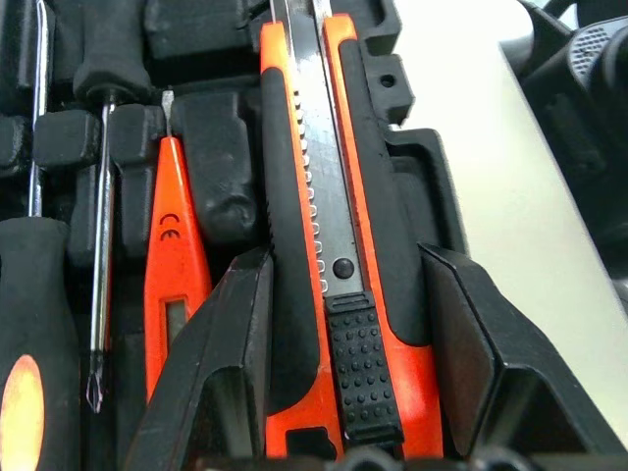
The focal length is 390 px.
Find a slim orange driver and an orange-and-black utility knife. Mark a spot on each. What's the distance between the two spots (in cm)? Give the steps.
Slim orange driver: pixel (175, 264), depth ≈ 9.8 cm
Orange-and-black utility knife: pixel (324, 227), depth ≈ 9.9 cm
Difference across the image ≈ 3.9 cm
Depth difference = 9.9 − 9.8 = 0.1 cm
Distance = √(difference across the image² + depth difference²) = √(3.9² + 0.1²) = 3.9 cm
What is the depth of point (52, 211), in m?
0.113
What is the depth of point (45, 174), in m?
0.114
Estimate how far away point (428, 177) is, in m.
0.106
